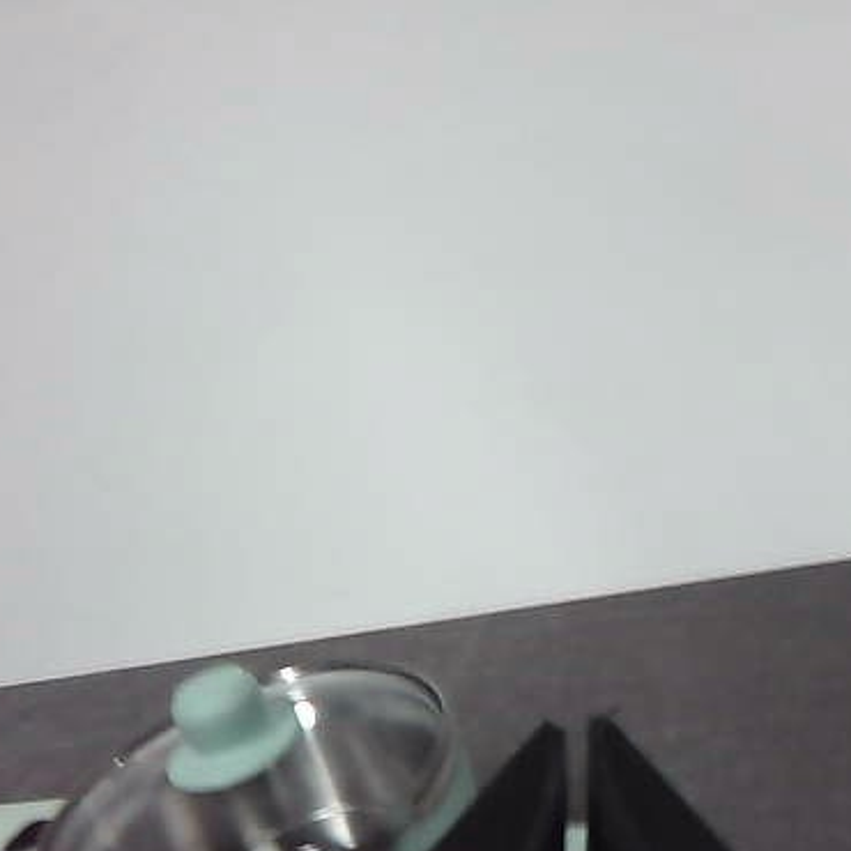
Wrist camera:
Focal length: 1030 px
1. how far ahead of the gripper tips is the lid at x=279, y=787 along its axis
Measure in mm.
217 millimetres
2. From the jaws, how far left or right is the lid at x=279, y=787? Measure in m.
left: 0.108 metres
